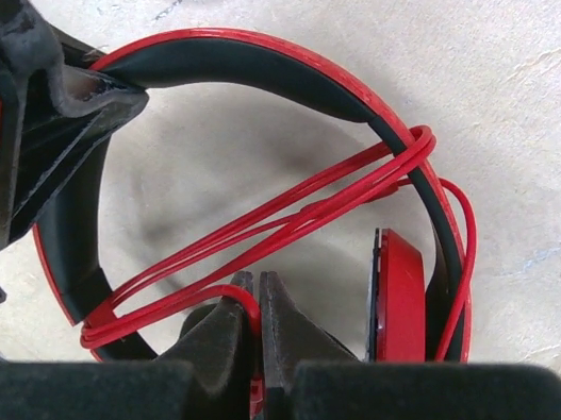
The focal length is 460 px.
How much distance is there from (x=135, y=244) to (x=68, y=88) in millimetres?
144

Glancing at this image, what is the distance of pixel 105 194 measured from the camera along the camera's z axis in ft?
0.799

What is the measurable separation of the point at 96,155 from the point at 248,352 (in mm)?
126

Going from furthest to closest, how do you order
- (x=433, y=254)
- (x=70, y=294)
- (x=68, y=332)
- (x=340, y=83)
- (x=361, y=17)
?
(x=68, y=332) > (x=433, y=254) > (x=361, y=17) > (x=70, y=294) > (x=340, y=83)

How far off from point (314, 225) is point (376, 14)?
0.119 m

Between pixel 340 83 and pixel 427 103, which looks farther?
pixel 427 103

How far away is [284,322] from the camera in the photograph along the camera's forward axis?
0.098 metres

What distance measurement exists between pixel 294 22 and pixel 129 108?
0.091 metres

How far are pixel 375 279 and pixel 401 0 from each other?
12.9cm

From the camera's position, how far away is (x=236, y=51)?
14.7 cm

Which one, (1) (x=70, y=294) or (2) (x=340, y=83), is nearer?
(2) (x=340, y=83)

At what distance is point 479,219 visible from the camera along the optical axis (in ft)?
0.757

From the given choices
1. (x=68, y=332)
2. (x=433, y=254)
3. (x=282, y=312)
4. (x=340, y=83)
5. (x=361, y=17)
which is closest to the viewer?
(x=282, y=312)

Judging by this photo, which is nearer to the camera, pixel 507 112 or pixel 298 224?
pixel 298 224

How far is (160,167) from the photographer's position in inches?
9.36

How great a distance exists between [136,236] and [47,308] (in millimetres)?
75

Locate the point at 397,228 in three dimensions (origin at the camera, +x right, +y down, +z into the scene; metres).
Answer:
(0.059, 0.009, 0.235)

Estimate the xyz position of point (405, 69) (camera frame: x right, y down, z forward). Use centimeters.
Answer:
(5.7, -6.4, 21.8)

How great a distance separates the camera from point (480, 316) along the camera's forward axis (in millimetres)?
243

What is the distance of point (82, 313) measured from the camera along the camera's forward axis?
19.1 centimetres

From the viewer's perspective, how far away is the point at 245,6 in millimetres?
217

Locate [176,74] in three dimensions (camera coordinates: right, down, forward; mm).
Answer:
(-35, -45, 155)

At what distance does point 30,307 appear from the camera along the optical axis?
264mm
